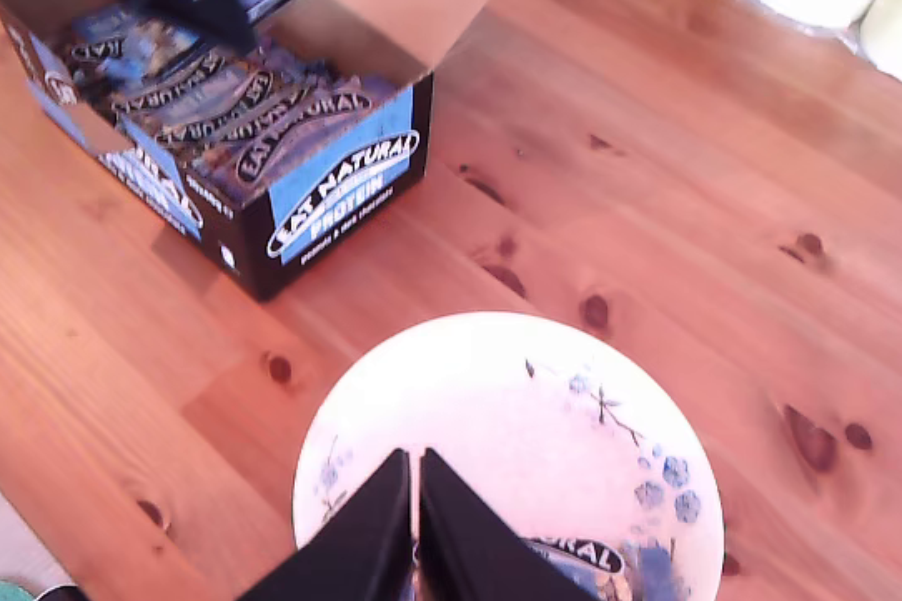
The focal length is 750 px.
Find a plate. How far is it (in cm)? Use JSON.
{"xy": [555, 427], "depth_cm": 38.9}
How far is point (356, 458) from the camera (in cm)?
37.2
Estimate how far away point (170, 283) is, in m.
0.44
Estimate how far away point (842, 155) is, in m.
0.51
